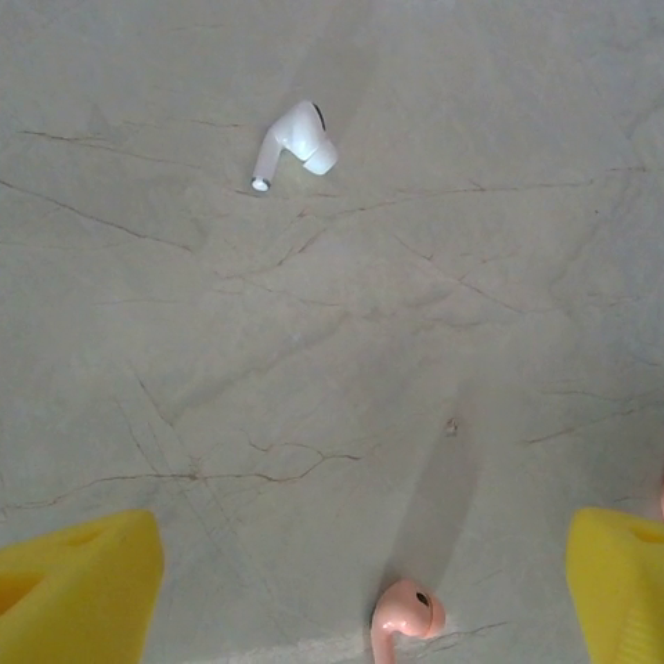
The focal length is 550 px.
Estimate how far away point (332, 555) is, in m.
0.168
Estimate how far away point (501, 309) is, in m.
0.208
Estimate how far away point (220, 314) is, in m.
0.166
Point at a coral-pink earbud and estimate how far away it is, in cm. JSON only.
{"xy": [408, 609], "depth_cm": 16.4}
